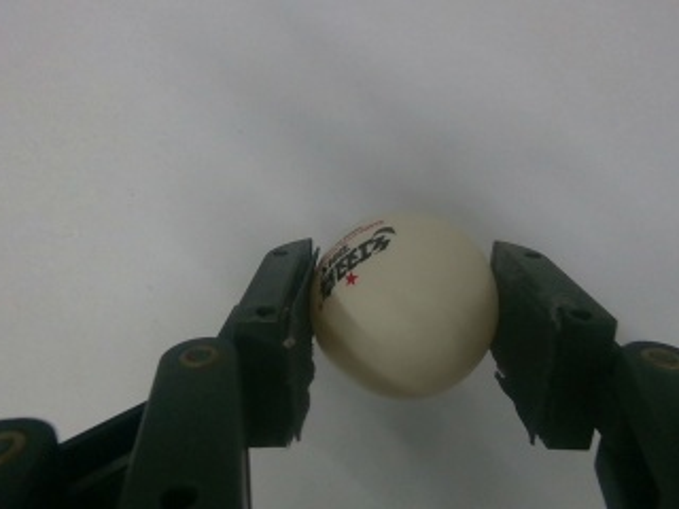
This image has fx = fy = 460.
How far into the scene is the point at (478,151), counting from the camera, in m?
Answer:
~0.166 meters.
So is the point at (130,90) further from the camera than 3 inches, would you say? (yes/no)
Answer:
Yes.
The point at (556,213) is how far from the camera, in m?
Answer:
~0.163 meters.
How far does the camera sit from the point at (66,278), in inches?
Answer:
~6.1 inches.
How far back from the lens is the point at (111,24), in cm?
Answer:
~17.0 centimeters.
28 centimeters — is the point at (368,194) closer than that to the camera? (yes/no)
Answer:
Yes.
